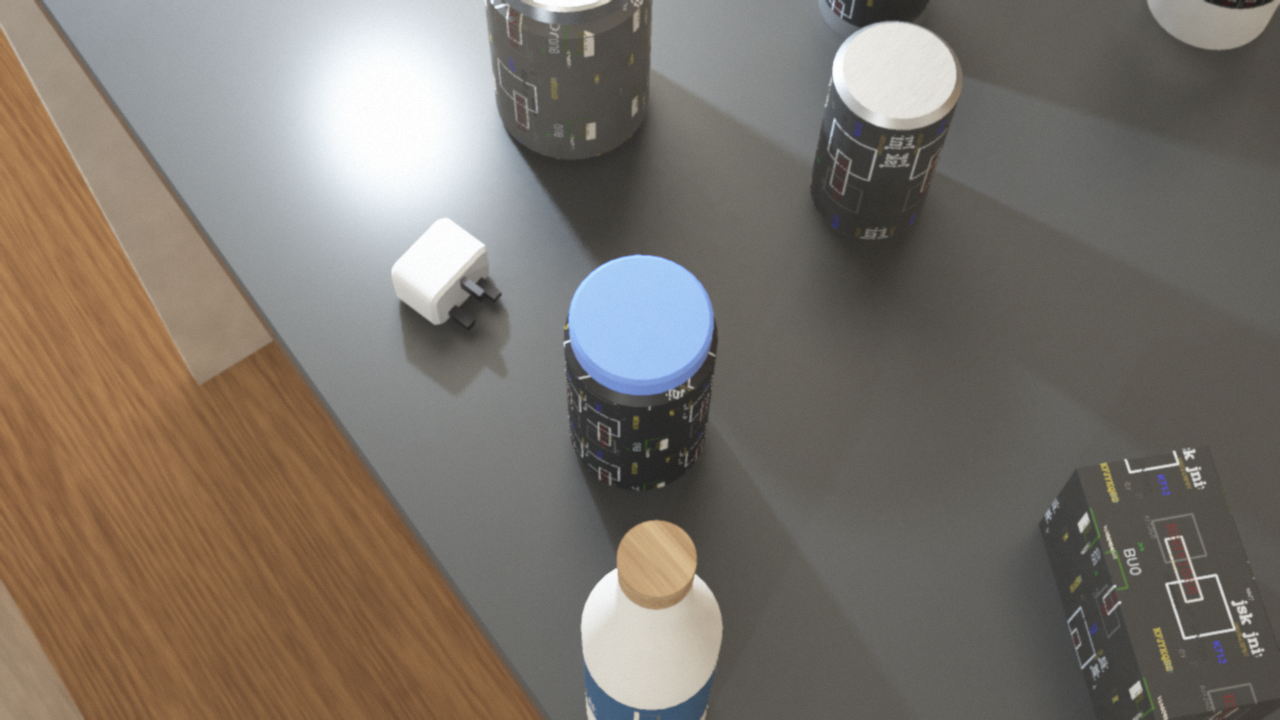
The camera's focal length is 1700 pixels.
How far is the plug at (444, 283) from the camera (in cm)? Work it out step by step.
Physical size ≈ 4.9 cm
Edge pixels: (419, 311), (482, 244)
Size in pixels = √((482 − 419)² + (311 − 244)²) = 92 px
Distance = focal length × physical size / size in pixels = 1700 × 4.9 / 92 = 90.5 cm
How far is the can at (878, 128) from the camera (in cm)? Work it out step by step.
Physical size ≈ 6.4 cm
Edge pixels: (823, 115), (943, 145)
Size in pixels = √((943 − 823)² + (145 − 115)²) = 124 px
Distance = focal length × physical size / size in pixels = 1700 × 6.4 / 124 = 87.7 cm
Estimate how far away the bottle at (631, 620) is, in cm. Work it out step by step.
Physical size ≈ 5.8 cm
Edge pixels: (582, 620), (721, 620)
Size in pixels = 721 − 582 = 139 px
Distance = focal length × physical size / size in pixels = 1700 × 5.8 / 139 = 70.9 cm
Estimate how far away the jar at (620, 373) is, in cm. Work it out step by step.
Physical size ≈ 6.9 cm
Edge pixels: (566, 373), (713, 373)
Size in pixels = 713 − 566 = 147 px
Distance = focal length × physical size / size in pixels = 1700 × 6.9 / 147 = 79.8 cm
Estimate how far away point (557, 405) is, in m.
0.92
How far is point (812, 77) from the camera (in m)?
1.01
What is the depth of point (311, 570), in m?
1.82
